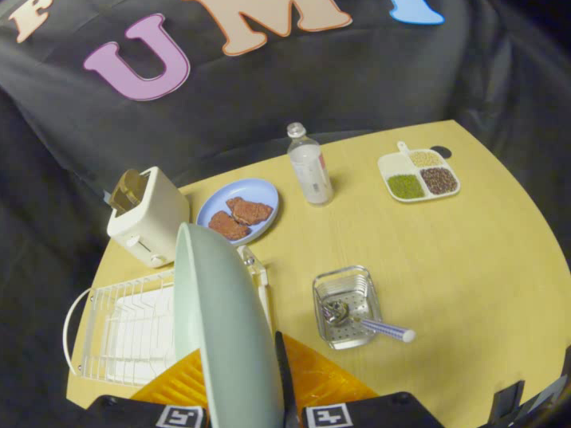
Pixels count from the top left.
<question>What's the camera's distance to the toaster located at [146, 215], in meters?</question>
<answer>around 0.477 m</answer>
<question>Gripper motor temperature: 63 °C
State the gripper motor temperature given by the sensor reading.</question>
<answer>The gripper motor temperature is 63 °C.</answer>
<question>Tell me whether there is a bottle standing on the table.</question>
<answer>Yes, a bottle is standing on the table.</answer>
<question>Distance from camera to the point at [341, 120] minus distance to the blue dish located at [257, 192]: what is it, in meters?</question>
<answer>around 0.114 m</answer>
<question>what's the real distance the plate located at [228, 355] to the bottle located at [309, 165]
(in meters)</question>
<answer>around 0.430 m</answer>
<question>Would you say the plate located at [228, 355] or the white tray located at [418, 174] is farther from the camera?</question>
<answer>the white tray</answer>
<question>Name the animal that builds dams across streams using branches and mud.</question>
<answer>The beaver</answer>
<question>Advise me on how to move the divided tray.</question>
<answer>Keep it level and lift it gently so the contents of its compartments don't spill or mix.</answer>
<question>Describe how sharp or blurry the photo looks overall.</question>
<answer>Slightly soft and grainy</answer>
